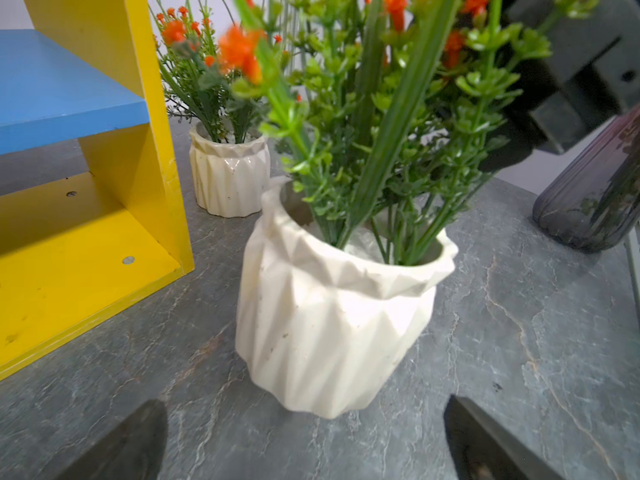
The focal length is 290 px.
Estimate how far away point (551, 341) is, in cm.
26.7
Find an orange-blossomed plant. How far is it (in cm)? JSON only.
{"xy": [381, 75], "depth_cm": 9.5}
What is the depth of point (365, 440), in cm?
19.1
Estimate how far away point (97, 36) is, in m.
0.184
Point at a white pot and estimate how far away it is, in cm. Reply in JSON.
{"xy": [333, 312], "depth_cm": 11.6}
